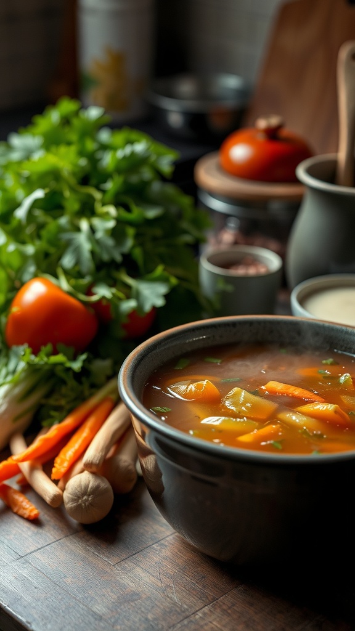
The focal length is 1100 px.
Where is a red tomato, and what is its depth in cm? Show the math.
Pixel: (263, 152)
Edges: (219, 154), (310, 151)
Size in pixels = √((310 - 219)² + (154 - 151)²) = 91 px
Real size ≈ 9.0 cm
Depth = focal length · real size / size in pixels = 1100 · 9.0 / 91 = 108.8 cm
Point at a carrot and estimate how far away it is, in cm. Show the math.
Pixel: (65, 425)
Edges: (17, 462), (116, 382)
Size in pixels = √((116 - 17)² + (462 - 382)²) = 127 px
Real size ≈ 9.8 cm
Depth = focal length · real size / size in pixels = 1100 · 9.8 / 127 = 84.9 cm
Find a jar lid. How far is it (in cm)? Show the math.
Pixel: (239, 185)
Edges: (194, 172), (301, 198)
Size in pixels = √((301 - 194)² + (198 - 172)²) = 110 px
Real size ≈ 10.8 cm
Depth = focal length · real size / size in pixels = 1100 · 10.8 / 110 = 108.0 cm
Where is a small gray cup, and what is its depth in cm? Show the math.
Pixel: (239, 284)
Edges: (199, 270), (279, 289)
Size in pixels = √((279 - 199)² + (289 - 270)²) = 82 px
Real size ≈ 7.4 cm
Depth = focal length · real size / size in pixels = 1100 · 7.4 / 82 = 99.3 cm
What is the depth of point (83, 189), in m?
0.98
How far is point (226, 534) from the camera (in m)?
0.71
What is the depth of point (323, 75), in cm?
127.9
